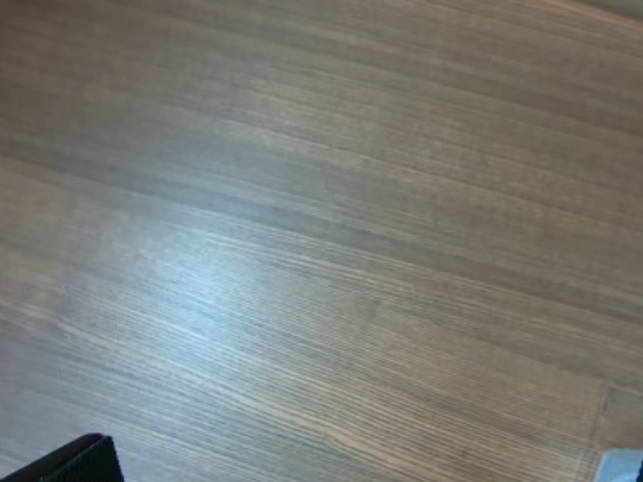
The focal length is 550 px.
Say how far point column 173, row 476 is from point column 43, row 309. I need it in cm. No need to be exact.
15 cm
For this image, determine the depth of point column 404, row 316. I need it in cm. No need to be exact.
37 cm
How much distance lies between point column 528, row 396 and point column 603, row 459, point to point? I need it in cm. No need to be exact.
6 cm
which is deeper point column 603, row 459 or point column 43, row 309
Point column 43, row 309
